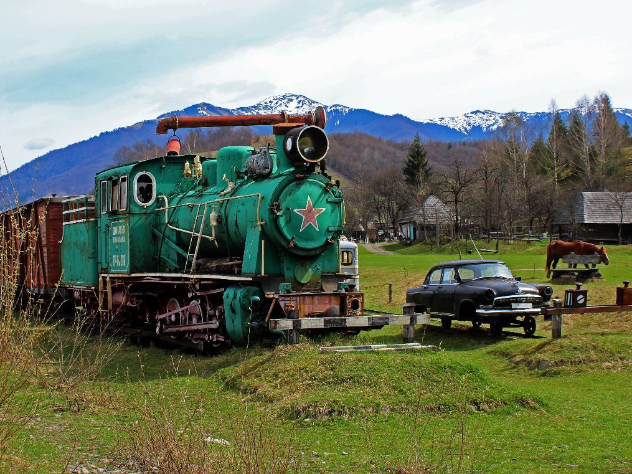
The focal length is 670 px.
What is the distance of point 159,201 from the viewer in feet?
58.5

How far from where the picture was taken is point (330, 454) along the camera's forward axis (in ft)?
24.6

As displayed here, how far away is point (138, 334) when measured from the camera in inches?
690

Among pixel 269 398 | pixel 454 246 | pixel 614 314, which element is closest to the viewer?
pixel 269 398

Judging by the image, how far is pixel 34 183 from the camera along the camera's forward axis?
7664 mm

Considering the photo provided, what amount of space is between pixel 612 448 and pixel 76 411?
7.03 metres

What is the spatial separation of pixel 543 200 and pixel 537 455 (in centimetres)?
7046

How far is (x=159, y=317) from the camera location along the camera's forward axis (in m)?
16.5

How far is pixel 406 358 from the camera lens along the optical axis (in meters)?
10.6

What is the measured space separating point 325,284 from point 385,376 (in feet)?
14.3

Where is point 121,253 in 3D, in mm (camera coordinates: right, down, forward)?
(-5074, 421, 17357)

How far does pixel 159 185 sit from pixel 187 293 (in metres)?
3.84

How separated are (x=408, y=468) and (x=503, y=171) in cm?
7537

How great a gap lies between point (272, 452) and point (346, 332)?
28.6ft

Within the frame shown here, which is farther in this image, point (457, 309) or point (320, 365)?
point (457, 309)

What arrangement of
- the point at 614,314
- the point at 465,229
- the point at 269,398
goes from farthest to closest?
1. the point at 465,229
2. the point at 614,314
3. the point at 269,398

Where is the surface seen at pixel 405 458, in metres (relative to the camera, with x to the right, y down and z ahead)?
(0.90, 2.25, 6.93)

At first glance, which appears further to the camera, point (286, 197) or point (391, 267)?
point (391, 267)

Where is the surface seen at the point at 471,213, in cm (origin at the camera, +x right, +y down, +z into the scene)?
(1595, -238, 7027)

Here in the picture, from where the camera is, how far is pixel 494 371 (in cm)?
1388

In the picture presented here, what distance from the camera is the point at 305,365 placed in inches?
427

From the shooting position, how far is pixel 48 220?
71.2ft

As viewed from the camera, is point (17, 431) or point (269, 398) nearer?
point (17, 431)
